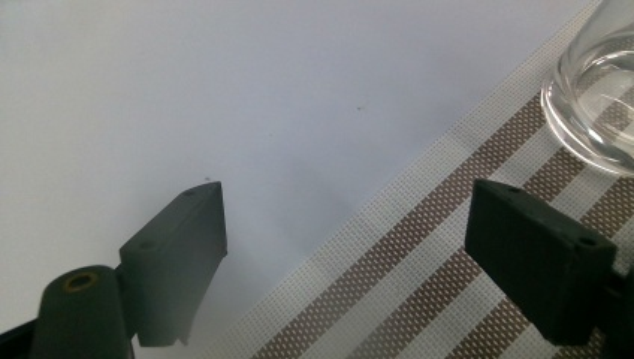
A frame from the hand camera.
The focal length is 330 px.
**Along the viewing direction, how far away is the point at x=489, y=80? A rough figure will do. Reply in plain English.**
The point at x=489, y=80 sits 150mm from the camera.

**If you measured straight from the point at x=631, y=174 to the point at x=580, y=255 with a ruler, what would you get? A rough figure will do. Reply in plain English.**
From the point at x=631, y=174 to the point at x=580, y=255 it is 101mm.

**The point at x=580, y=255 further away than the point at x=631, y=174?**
no

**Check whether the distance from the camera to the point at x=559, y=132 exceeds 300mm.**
no

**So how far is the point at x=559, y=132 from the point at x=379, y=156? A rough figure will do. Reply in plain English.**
The point at x=559, y=132 and the point at x=379, y=156 sit about 77mm from each other.

